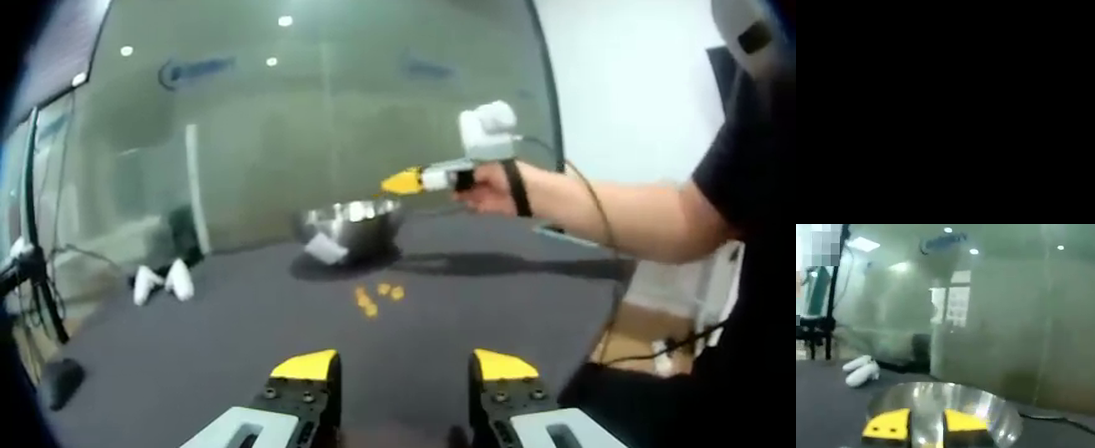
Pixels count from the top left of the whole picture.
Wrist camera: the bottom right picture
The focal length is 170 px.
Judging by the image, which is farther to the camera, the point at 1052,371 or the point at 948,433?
the point at 1052,371

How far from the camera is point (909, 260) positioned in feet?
2.462

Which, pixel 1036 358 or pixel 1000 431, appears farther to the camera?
pixel 1036 358

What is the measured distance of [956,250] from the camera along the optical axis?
596mm

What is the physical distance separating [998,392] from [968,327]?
23.9cm

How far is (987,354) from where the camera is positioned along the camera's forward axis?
21.37 inches

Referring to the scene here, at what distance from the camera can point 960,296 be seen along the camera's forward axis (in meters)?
0.596

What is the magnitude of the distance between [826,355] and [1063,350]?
3.319ft

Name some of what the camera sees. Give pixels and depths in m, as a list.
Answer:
- bowl [977,407]: 0.271 m

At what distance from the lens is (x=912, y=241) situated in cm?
73.6

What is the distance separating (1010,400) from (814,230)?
135.2 centimetres

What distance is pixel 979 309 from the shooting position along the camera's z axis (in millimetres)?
554

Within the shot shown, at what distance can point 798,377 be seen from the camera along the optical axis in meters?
0.369

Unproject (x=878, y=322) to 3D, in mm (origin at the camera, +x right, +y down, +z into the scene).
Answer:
(-374, -73, 913)

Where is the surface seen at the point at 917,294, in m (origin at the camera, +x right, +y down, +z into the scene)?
(-0.118, -0.182, 0.726)

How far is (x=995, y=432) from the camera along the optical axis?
196 mm

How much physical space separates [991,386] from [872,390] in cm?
36.1

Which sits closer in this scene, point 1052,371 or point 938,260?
point 1052,371
